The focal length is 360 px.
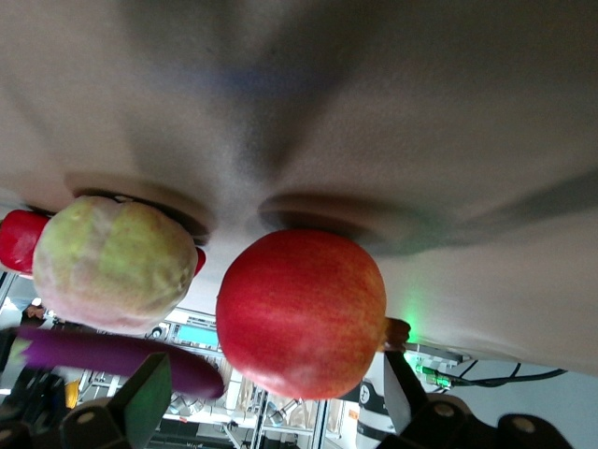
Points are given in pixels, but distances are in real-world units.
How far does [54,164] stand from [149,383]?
108 millimetres

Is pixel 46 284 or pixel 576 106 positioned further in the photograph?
pixel 46 284

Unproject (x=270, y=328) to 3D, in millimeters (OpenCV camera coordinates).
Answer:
(-12, 41, 143)

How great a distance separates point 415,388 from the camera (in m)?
0.12

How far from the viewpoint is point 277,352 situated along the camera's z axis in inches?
5.67

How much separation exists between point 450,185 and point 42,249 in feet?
0.59

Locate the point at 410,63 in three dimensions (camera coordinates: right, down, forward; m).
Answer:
(0.021, -0.032, 0.070)

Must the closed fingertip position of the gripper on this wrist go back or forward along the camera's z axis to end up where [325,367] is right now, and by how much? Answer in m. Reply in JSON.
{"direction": "back", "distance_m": 0.021}

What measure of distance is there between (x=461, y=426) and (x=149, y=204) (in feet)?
0.56

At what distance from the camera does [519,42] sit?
0.06 m

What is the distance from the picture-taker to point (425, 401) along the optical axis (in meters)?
0.11

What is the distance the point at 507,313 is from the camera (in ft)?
0.91

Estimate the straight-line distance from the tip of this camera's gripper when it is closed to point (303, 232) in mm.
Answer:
58

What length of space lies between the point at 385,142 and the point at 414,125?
0.035 feet

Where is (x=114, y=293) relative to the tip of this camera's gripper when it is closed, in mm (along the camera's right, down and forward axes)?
(-75, -29, 2)

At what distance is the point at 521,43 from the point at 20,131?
16.3cm

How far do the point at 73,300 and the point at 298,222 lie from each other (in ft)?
0.36

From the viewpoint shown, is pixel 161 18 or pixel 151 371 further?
pixel 151 371

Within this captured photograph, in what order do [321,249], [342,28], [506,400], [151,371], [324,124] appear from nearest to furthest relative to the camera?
[342,28], [324,124], [151,371], [321,249], [506,400]

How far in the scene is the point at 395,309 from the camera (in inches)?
14.30

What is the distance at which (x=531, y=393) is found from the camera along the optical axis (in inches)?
30.20

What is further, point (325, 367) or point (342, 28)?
point (325, 367)

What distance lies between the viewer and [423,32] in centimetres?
6.4

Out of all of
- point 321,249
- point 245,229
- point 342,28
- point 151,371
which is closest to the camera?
point 342,28

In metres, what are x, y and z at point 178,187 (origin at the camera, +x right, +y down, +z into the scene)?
(-0.054, -0.017, 0.160)

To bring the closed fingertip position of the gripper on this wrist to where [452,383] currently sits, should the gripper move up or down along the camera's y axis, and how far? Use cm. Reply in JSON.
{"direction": "down", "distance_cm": 29.1}

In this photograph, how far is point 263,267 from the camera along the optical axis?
0.15 meters
